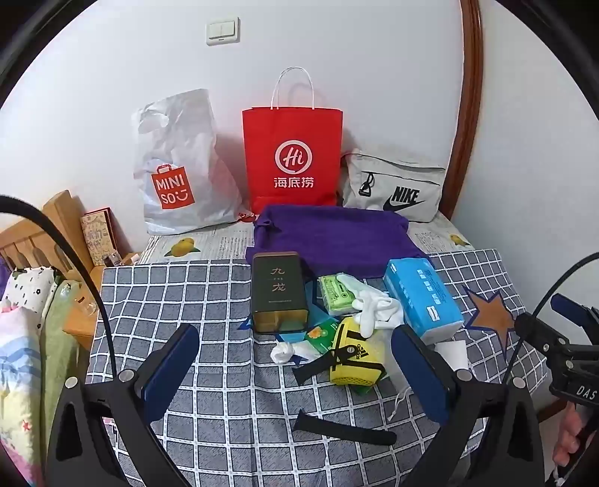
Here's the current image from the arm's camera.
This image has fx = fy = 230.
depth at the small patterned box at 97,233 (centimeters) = 61
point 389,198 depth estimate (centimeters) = 55
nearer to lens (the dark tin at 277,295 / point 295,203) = dark tin at 277,295
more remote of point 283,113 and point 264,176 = point 264,176
